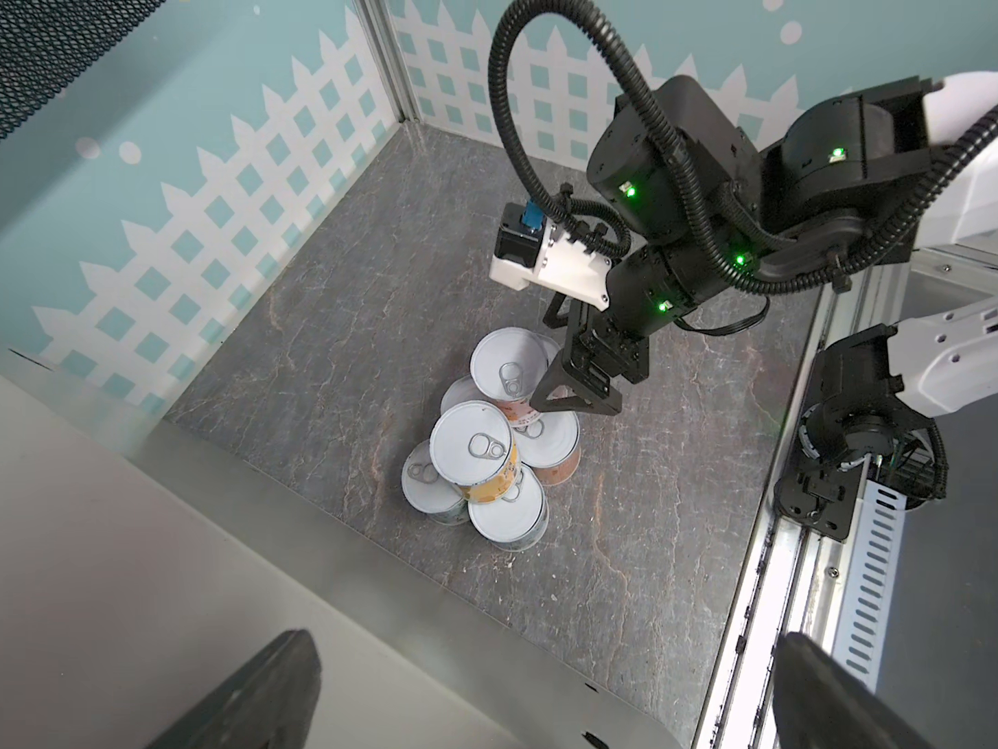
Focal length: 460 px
Q: Which side would I find the canned foods at pixel (491, 436) on relative to my fingers, left or right?
A: Left
Q: How far away along the pointing direction is the canned foods at pixel (491, 436) from the gripper fingertips in metres?
A: 0.293 meters
